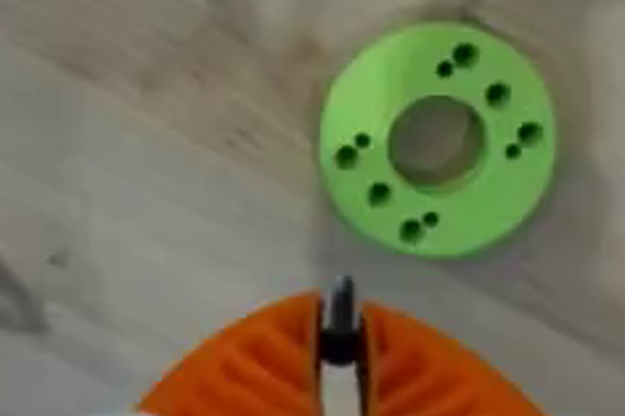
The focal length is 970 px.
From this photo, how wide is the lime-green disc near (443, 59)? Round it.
approximately 3 in
